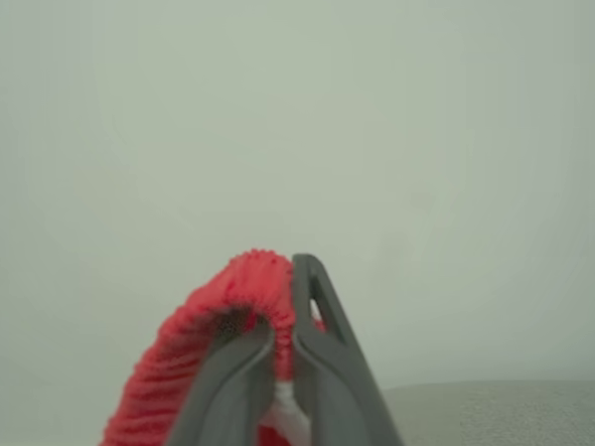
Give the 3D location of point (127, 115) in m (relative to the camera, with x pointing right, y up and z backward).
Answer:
(-0.194, 0.124, -0.562)

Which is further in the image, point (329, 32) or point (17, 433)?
point (17, 433)

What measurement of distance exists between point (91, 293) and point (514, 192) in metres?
0.532

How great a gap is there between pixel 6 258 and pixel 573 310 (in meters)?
0.711

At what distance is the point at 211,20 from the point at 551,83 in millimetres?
355

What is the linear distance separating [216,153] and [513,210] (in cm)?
34.1

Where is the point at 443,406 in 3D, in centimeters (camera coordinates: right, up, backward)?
(13.1, -16.4, -45.0)

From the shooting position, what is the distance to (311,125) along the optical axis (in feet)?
1.824

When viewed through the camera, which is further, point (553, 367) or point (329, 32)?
point (553, 367)

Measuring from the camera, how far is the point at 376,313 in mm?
629

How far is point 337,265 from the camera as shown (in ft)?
2.002

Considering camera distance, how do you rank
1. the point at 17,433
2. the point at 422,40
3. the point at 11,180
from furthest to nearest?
the point at 17,433, the point at 11,180, the point at 422,40

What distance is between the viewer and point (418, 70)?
0.528 metres

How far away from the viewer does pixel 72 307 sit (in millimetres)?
648

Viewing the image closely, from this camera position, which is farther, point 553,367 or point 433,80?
point 553,367

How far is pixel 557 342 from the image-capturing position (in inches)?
24.36

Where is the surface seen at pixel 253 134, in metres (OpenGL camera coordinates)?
(-0.049, 0.100, -0.564)

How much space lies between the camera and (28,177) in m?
0.594

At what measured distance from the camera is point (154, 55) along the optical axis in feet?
1.761

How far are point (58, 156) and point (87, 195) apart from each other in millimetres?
57

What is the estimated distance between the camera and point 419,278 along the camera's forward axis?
0.610 metres

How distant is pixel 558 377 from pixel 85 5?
70.4 cm

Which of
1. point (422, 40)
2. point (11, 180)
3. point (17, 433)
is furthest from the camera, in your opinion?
point (17, 433)
